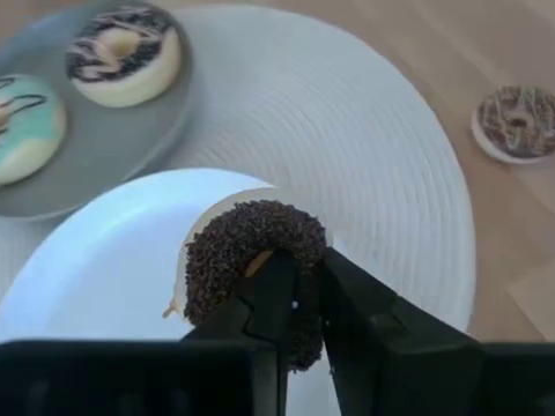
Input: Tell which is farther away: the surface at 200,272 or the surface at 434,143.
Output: the surface at 434,143
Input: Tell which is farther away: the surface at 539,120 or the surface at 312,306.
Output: the surface at 539,120
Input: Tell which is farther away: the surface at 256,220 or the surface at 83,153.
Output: the surface at 83,153
